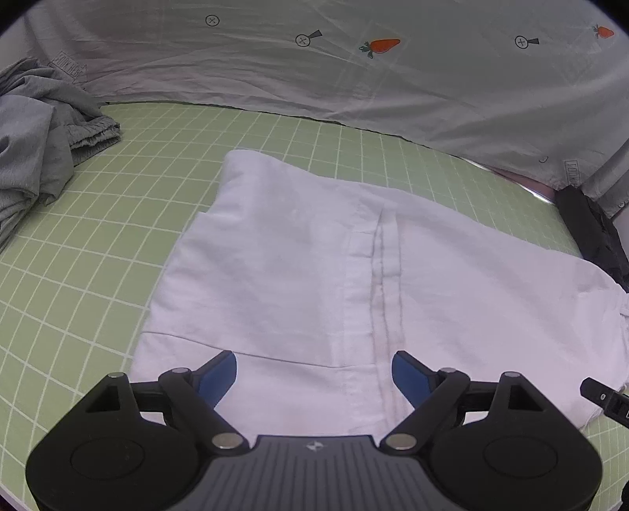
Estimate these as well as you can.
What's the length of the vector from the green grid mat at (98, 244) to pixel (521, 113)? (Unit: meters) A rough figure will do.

About 0.74m

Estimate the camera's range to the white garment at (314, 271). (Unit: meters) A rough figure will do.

About 0.26m

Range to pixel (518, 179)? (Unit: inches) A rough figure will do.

About 22in

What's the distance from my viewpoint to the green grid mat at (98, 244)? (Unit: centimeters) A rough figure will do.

About 26cm

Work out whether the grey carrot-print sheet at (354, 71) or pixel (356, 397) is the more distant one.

The grey carrot-print sheet at (354, 71)

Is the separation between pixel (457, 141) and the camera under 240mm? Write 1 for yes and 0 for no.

0

